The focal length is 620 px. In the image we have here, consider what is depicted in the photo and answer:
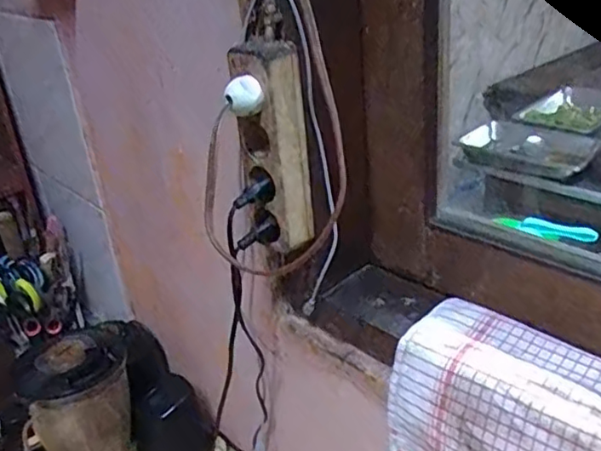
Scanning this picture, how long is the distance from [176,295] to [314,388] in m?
0.411

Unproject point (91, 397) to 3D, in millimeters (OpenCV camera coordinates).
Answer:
(-274, 226, 806)

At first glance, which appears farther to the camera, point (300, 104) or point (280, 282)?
point (280, 282)

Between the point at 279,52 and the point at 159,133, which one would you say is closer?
the point at 279,52

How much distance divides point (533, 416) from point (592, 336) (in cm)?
10.1

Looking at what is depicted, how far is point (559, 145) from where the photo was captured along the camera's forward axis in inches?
72.67

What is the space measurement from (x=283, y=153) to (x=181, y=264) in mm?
515

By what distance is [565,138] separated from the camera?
6.027 ft

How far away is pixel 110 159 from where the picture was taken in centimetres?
104.8

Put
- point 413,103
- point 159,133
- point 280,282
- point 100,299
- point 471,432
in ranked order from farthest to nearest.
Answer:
1. point 100,299
2. point 159,133
3. point 280,282
4. point 413,103
5. point 471,432

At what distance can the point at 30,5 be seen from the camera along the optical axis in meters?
1.061

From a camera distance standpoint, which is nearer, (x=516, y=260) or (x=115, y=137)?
(x=516, y=260)

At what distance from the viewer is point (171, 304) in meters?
1.072

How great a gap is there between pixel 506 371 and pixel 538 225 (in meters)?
0.980

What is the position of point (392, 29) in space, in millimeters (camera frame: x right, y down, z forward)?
(90, -192, 603)

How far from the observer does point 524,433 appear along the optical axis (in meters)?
0.498

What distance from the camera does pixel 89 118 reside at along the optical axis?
39.97 inches

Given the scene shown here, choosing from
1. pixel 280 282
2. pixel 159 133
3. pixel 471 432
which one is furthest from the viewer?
pixel 159 133

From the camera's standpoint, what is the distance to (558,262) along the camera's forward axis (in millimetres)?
543

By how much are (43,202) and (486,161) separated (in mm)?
1240

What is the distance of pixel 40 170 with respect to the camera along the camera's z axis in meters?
1.190

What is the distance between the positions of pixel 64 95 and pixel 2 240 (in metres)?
0.337

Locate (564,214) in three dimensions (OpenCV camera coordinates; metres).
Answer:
(0.721, -0.029, 1.679)
